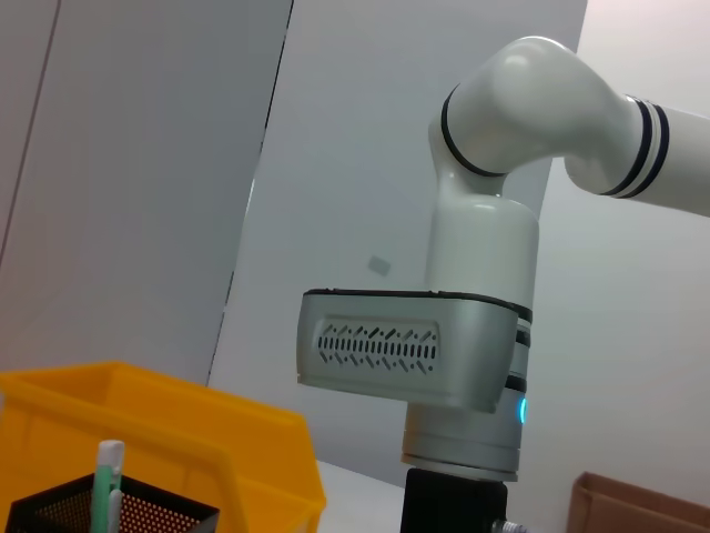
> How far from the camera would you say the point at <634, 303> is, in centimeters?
~248.3 centimeters.
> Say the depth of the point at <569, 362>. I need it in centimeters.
~253.4 centimeters.
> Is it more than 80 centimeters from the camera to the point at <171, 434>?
No.
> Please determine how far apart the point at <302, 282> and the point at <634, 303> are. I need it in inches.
~74.6 inches.
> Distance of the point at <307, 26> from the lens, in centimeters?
~95.3 centimeters.
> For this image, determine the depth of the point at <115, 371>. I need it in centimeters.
~58.8 centimeters.
